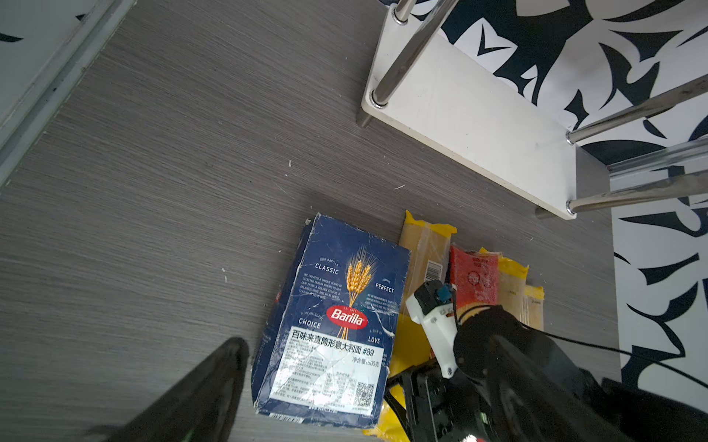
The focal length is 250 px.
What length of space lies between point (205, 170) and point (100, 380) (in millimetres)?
228

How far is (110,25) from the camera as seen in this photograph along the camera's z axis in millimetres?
307

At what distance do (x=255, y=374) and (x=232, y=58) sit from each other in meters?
0.388

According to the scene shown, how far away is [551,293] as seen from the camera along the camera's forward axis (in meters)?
0.541

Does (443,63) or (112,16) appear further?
(443,63)

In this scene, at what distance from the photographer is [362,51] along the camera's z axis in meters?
0.456

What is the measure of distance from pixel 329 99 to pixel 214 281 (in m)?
0.304

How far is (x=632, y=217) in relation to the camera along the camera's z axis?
2.366ft

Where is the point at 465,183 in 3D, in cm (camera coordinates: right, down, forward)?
(21.1, -5.4, 49.9)

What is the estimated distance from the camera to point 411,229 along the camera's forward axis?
40.2 centimetres

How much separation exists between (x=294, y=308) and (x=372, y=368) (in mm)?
113

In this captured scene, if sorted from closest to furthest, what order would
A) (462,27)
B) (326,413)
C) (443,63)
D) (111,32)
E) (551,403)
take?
(551,403)
(326,413)
(111,32)
(443,63)
(462,27)

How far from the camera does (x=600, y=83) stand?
1.904 ft

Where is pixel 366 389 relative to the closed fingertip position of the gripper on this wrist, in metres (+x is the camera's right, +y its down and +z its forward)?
(0.006, 0.133, 0.178)

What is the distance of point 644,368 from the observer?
1.977 feet

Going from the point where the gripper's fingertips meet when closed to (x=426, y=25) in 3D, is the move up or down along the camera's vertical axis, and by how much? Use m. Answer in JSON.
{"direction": "up", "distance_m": 0.230}

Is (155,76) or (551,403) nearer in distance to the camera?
(551,403)

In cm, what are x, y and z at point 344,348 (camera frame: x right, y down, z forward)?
(-1.8, 14.0, 27.0)

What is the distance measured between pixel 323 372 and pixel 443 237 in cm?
25.1

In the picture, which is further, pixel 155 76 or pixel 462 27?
pixel 462 27

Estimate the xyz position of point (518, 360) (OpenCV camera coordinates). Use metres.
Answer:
(0.048, 0.042, 0.075)

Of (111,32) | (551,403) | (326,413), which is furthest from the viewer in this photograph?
(111,32)

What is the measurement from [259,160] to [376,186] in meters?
0.183

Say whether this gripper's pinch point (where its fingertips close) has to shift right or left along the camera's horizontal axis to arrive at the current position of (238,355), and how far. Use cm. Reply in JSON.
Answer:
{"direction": "left", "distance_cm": 4.7}

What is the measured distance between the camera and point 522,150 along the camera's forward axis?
486mm

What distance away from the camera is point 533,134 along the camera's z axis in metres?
0.510

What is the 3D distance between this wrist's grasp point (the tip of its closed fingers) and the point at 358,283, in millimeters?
199
